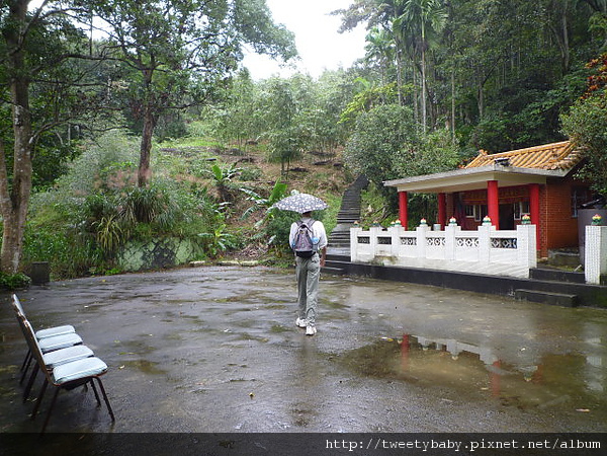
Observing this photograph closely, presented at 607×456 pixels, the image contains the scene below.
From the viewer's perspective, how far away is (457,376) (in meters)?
3.87

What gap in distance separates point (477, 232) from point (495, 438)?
7784 mm

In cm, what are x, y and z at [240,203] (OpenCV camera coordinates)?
(-358, -141, 2194)

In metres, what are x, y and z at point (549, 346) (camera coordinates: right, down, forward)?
(3.10, 1.48, 4.87)

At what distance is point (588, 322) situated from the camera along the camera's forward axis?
6098mm

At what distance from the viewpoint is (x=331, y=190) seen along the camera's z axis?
24703 mm

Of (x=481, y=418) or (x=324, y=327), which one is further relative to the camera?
(x=324, y=327)

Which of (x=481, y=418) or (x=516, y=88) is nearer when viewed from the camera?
(x=481, y=418)

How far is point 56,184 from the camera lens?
16.4m

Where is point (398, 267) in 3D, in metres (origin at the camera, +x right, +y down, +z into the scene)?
(2.85, 1.17, 11.66)

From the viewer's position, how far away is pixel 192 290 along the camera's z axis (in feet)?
31.8

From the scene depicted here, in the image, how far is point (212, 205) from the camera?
18484mm

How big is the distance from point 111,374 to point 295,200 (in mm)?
3259

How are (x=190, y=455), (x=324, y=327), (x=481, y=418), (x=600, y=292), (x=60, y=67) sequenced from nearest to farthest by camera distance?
(x=190, y=455) → (x=481, y=418) → (x=324, y=327) → (x=600, y=292) → (x=60, y=67)

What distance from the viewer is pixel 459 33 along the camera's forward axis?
18.6 meters

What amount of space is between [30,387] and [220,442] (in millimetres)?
1885

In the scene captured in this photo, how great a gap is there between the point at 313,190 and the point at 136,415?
70.7 feet

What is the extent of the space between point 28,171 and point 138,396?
351 inches

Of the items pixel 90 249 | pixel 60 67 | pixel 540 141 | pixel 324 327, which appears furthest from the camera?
pixel 540 141

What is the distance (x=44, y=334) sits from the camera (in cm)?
413

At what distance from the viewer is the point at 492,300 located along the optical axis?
8195 millimetres

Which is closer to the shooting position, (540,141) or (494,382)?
(494,382)

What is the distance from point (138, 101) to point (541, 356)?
10848mm
